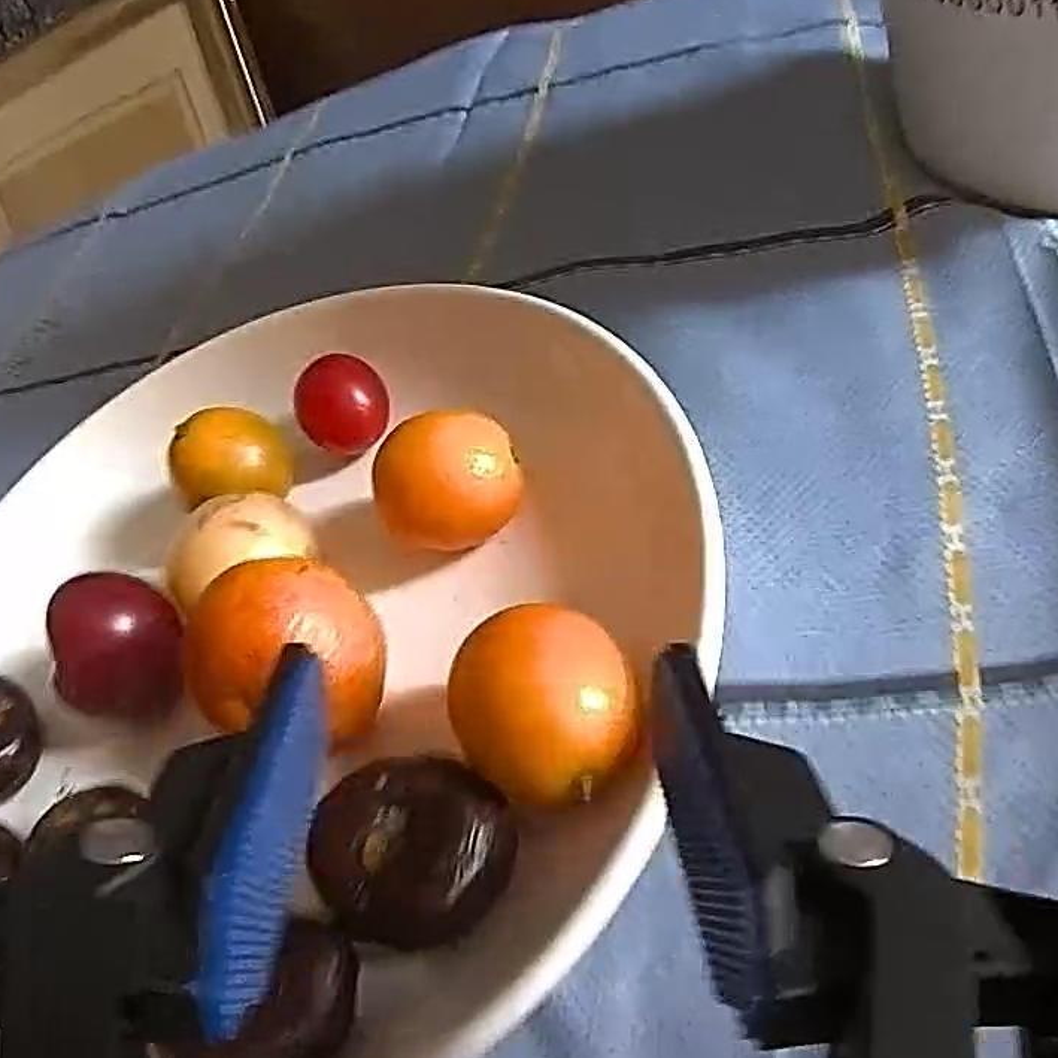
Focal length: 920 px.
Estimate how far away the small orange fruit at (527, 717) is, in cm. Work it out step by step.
Actual size ≈ 3.5 cm
Edges: (479, 770), (606, 632)
Apparent size = √((606 - 479)² + (770 - 632)²) = 188 px
Depth = focal length × actual size / apparent size = 920 × 3.5 / 188 = 17.1 cm
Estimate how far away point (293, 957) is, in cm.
14.7
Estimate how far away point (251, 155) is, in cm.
54.0
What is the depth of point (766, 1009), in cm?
6.5
